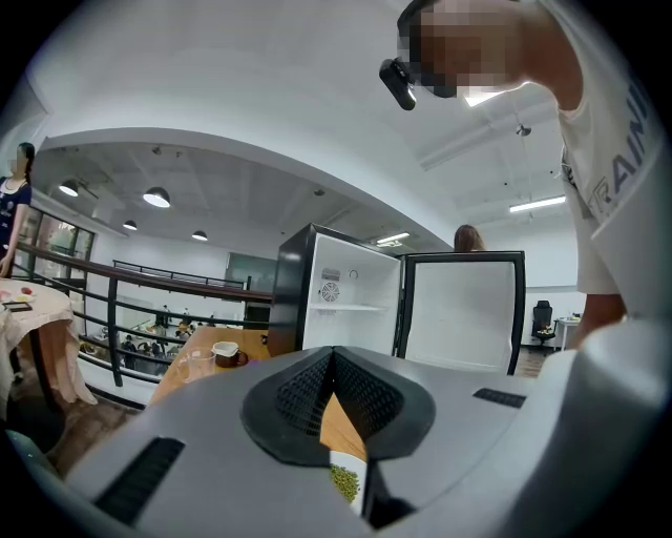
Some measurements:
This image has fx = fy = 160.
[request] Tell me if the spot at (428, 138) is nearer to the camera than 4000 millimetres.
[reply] Yes
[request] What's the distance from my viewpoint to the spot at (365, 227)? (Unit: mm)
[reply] 4364
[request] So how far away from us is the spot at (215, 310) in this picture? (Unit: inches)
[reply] 170
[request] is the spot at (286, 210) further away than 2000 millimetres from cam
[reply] Yes
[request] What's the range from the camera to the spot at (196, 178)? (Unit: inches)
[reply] 93
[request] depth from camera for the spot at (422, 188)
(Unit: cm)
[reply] 238
